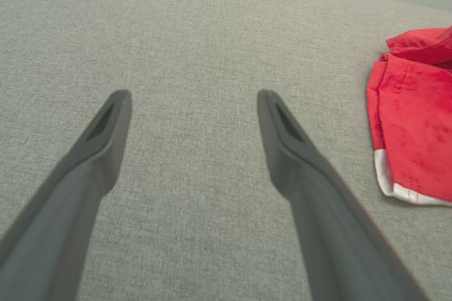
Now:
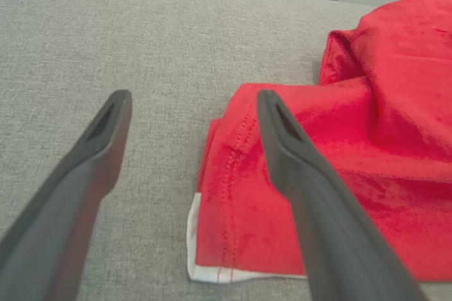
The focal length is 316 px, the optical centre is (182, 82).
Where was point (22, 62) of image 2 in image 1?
out of view
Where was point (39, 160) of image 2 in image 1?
[193, 31]
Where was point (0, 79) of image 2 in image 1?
[164, 1]
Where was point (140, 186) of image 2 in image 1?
[247, 46]
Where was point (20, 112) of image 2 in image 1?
[178, 14]
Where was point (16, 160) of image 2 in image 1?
[182, 30]
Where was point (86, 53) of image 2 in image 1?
out of view
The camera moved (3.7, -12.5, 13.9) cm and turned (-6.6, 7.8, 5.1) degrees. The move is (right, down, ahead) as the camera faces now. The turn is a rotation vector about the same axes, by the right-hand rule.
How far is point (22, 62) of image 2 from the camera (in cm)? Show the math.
Match in image 1: out of view, so can't triangulate
Depth ≈ 20.9 cm
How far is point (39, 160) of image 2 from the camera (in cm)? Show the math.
Match in image 1: (193, 31)
Lens distortion: small
With the camera's turn undone = (193, 31) rotated by (6.6, -7.8, -5.1) degrees = (143, -6)
Disparity in y = -6 - 160 = -166 px
Pixels from centre = -6 - 82 = -88 px
Depth = (focal length · move down - pixels from centre · move ahead) / disparity = (316 · (-12.5) - (-88) · 13.9) / (-166) = (-3950 - (-1223.2)) / (-166) = -2726.8 / (-166) = 16.4 cm
